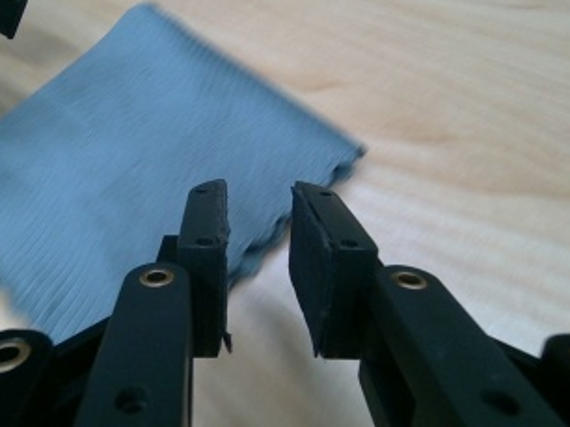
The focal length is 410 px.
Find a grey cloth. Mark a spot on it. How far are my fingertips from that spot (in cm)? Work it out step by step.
Where the fingertips would meet: pixel (258, 226), depth ≈ 11.2 cm
Grey cloth: pixel (153, 120), depth ≈ 17.0 cm
Ahead = object depth - fingertip depth = 17.0 - 11.2 = 5.8 cm
Right of the fingertips ≈ -3.9 cm
Down from the fingertips ≈ -4.1 cm
Distance = sqrt(ahead^2 + right^2 + down^2) = sqrt(5.8^2 + (-3.9)^2 + (-4.1)^2) = 8.1 cm
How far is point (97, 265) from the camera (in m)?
0.138
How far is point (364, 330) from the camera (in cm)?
7.3
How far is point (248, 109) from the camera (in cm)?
16.6
